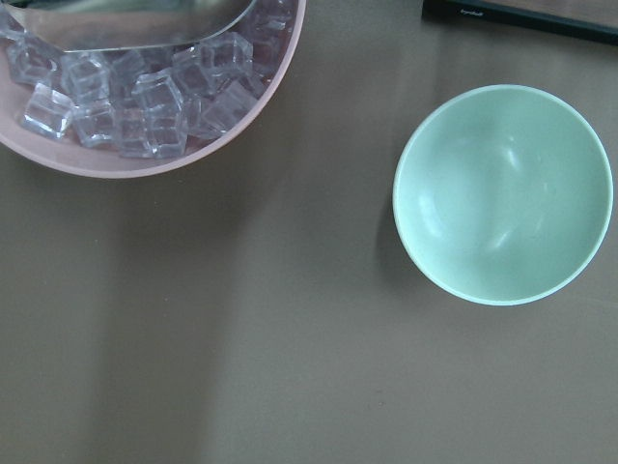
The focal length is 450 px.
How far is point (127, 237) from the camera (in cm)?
32.9
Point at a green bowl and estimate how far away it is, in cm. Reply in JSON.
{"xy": [503, 190], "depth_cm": 32.3}
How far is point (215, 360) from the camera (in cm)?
33.4
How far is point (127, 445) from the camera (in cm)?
33.6
